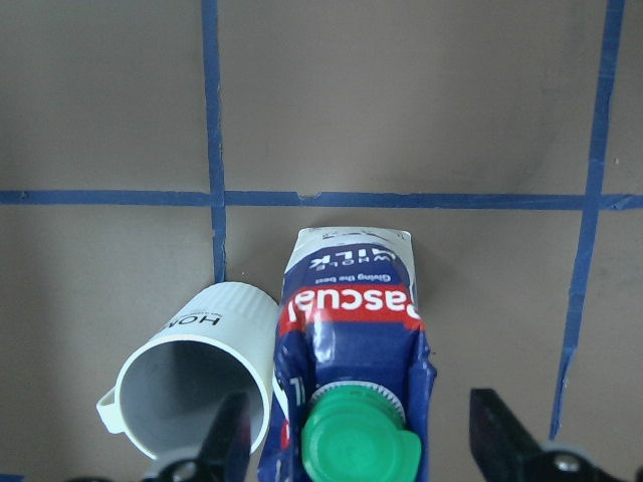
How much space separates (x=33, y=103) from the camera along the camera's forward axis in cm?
31.1

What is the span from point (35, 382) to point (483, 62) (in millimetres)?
397

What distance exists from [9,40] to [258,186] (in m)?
0.187

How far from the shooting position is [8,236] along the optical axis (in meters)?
0.335

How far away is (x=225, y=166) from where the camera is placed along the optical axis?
0.312 metres

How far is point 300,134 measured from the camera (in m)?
0.303

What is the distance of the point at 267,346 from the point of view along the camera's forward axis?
0.886ft

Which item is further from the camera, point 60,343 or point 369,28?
point 60,343

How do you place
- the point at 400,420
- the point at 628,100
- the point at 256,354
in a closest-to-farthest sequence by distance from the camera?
the point at 400,420
the point at 256,354
the point at 628,100

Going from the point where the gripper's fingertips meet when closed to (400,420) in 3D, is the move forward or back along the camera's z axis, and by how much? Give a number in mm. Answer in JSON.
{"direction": "back", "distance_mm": 19}

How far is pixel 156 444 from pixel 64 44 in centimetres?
25.5

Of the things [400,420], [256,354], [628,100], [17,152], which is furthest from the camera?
[17,152]

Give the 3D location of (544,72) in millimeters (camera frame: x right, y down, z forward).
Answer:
(134, -102, 283)

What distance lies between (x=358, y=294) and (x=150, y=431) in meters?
0.175

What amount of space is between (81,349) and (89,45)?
21.7 centimetres

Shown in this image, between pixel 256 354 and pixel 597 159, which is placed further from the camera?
pixel 597 159

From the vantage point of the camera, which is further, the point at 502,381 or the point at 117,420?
the point at 502,381

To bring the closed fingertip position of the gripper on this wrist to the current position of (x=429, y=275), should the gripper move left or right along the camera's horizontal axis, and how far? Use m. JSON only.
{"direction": "right", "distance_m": 0.060}

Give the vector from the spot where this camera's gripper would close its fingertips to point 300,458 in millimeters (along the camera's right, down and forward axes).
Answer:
(-19, 8, -20)

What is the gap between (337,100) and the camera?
0.972ft

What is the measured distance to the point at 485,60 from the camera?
0.931 feet

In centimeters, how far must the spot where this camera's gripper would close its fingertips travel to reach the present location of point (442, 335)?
18.2

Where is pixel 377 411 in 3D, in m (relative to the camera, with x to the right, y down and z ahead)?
(0.015, 0.049, 0.134)

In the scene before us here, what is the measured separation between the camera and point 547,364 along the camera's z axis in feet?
1.072

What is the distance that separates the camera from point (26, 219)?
0.331 metres

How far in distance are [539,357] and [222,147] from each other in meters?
0.261

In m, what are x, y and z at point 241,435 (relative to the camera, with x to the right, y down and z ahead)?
(-0.024, 0.058, 0.138)
